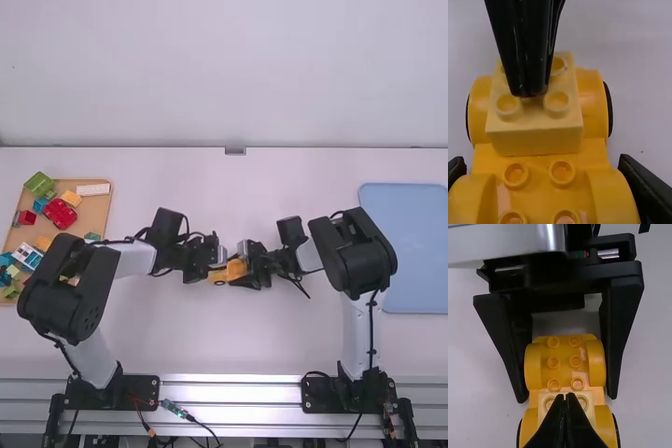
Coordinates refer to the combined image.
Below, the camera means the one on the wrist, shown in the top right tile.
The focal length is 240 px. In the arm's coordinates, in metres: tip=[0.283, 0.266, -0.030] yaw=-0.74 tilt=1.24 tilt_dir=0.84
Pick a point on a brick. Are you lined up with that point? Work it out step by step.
Brick: at (537, 138)
Where the gripper would land if it went straight down: (542, 169)
Gap right in the image ~ -0.001 m
Gap up in the image ~ 0.002 m
Image right, in the arm's axes = (cos(yaw), sin(yaw)) = (cos(-0.74), sin(-0.74)) = (0.738, -0.674)
Image up, in the arm's axes = (-sin(yaw), cos(yaw)) = (0.674, 0.738)
Move = gap right * image right + gap up * image up = -0.001 * (0.738, -0.674) + 0.002 * (0.674, 0.738) = (0.001, 0.002) m
Goal = tip + move = (0.283, 0.266) + (0.001, 0.002) = (0.284, 0.268) m
Length of the move = sqrt(0.001**2 + 0.002**2) = 0.002 m
Lined up (within 0.02 m)? 0.002 < 0.02, so yes
